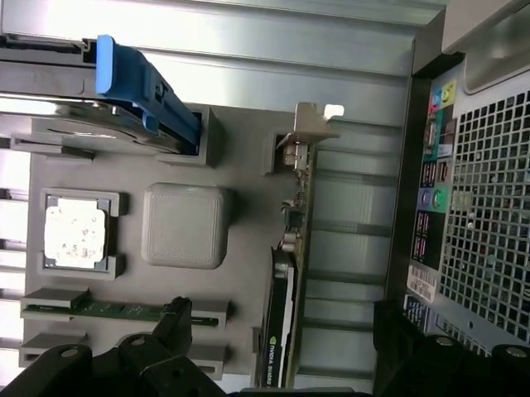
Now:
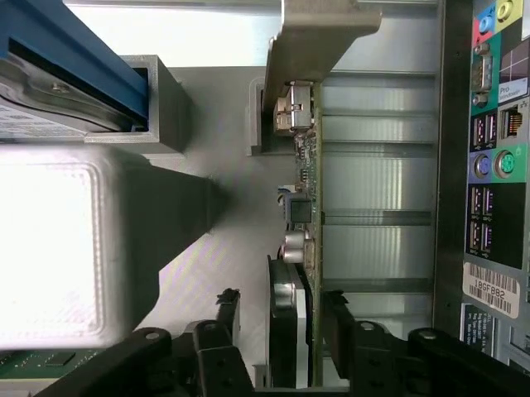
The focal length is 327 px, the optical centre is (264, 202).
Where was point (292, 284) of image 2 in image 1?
[286, 265]
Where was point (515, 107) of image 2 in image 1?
[445, 162]
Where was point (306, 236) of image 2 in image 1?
[297, 235]
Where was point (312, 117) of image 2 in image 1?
[307, 164]
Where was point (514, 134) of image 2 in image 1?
[444, 180]
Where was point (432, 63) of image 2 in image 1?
[400, 119]
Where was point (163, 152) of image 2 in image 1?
[201, 167]
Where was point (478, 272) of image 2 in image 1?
[416, 272]
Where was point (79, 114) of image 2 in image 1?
[162, 146]
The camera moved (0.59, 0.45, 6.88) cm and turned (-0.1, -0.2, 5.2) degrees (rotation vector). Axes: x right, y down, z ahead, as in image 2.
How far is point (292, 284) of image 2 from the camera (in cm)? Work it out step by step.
In image 1: (286, 265)
Lens distortion: small
Without the rotation = (286, 265) rotated by (0.1, 0.2, -5.2) degrees = (293, 262)
Shift in y = 262 - 284 = -22 px
Pixels from centre = 262 - 202 = 60 px
Depth = (focal length * move down - pixels from centre * move ahead) / shift = (327 * 0.45 - 60 * 6.88) / (-22) = (147.15 - 412.8) / (-22) = -265.65 / (-22) = 12.1 cm
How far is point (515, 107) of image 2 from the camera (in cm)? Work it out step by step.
In image 1: (445, 162)
Lens distortion: small
Without the rotation = (445, 162) rotated by (0.1, 0.2, -5.2) degrees = (442, 145)
Shift in x = 442 - 515 = -73 px
Pixels from centre = 442 - 264 = 178 px
Depth = (focal length * move right - pixels from centre * move ahead) / shift = (327 * 0.59 - 178 * 6.88) / (-73) = (192.93 - 1224.64) / (-73) = -1031.71 / (-73) = 14.1 cm
